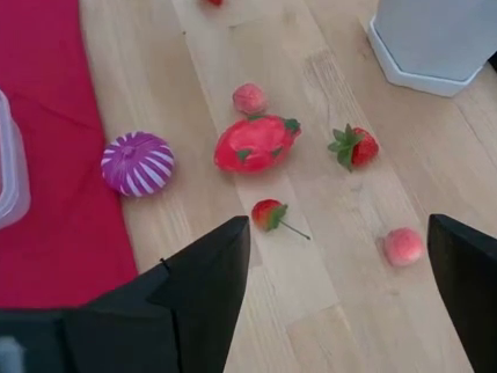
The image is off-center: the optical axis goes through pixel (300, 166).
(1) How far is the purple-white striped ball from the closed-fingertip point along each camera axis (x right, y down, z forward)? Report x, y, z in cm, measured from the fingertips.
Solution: -13.8, -2.6, 18.5
